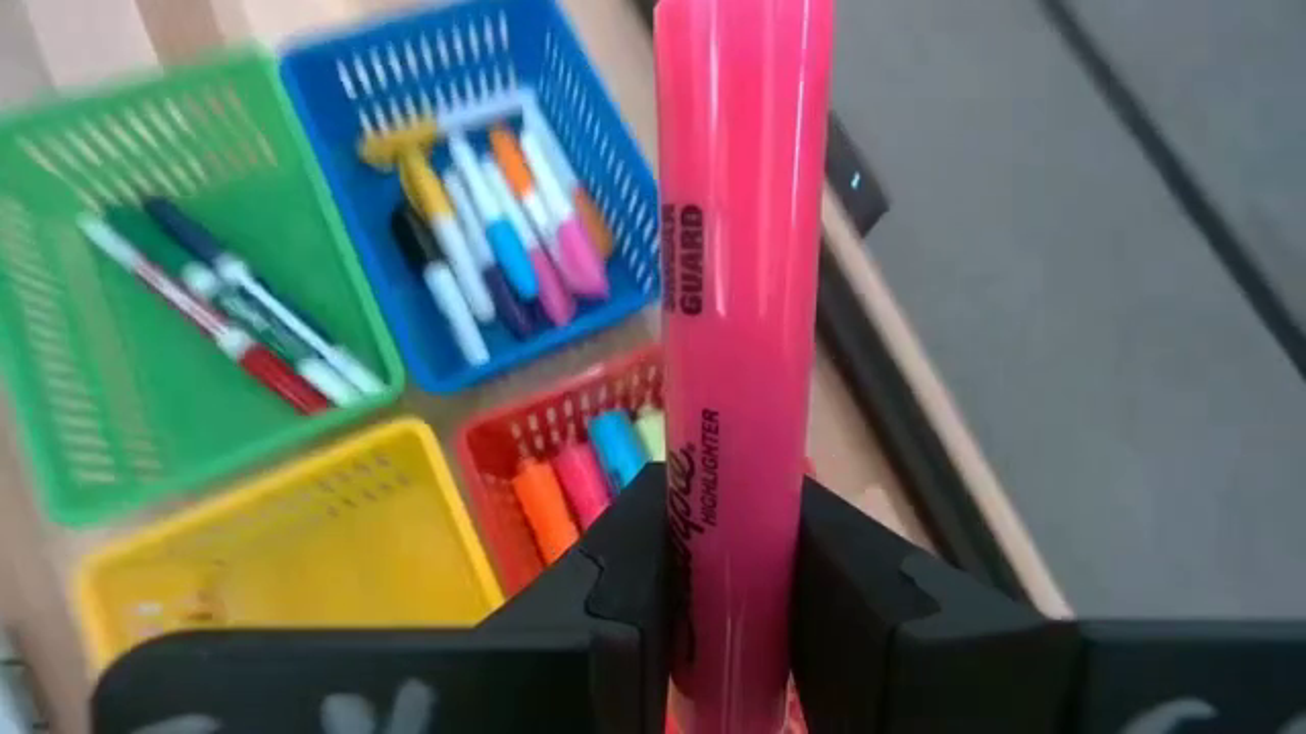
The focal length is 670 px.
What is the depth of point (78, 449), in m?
0.221
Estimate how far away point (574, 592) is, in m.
0.064
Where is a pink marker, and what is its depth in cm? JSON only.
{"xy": [741, 47], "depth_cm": 5.9}
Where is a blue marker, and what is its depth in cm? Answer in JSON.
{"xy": [615, 439], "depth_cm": 26.6}
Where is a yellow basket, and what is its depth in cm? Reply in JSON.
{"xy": [333, 547], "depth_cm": 25.8}
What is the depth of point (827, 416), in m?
0.304
